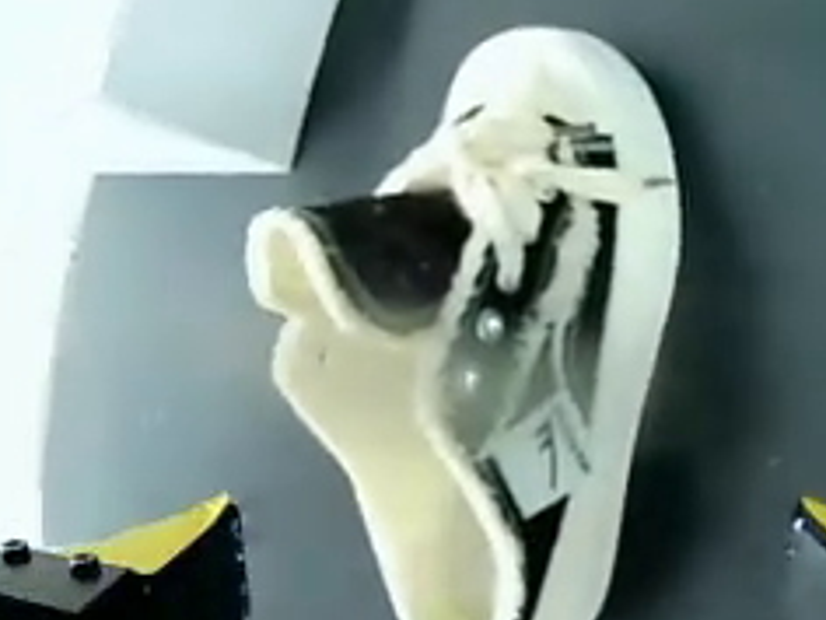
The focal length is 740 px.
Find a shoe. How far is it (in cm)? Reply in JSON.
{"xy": [474, 310], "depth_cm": 22.4}
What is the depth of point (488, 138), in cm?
25.1
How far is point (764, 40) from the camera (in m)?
0.282
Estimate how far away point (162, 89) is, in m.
0.374
